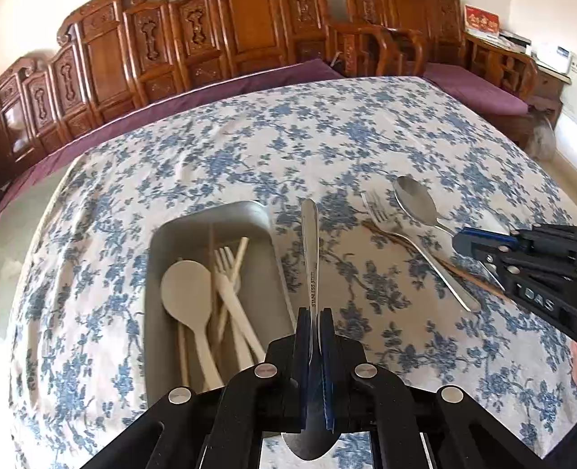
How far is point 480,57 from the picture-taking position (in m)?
0.981

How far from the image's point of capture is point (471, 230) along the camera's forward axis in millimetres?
189

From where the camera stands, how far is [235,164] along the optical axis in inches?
16.16

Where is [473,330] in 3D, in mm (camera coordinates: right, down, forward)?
(172, 89, 205)

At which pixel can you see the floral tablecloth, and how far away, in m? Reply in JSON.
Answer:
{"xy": [271, 144], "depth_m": 0.437}

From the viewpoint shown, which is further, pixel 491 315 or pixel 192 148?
pixel 192 148

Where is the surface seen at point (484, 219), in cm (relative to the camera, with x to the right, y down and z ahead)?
(24.8, -2.2, 28.8)

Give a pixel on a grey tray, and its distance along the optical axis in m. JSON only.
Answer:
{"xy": [208, 220], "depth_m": 0.278}

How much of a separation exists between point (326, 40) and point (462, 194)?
1.130 meters

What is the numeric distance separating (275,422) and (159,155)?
51.9cm

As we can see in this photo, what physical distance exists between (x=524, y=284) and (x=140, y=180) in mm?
520

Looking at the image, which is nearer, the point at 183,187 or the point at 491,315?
the point at 491,315

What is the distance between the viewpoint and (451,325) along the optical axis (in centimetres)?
21.3

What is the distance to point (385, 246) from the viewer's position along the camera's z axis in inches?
11.09

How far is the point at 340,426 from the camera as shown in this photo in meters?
0.061

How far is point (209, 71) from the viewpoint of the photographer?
3.507 ft

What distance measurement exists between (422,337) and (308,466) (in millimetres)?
148

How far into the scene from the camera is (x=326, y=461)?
0.157 metres

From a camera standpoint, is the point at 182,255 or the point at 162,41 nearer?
the point at 182,255
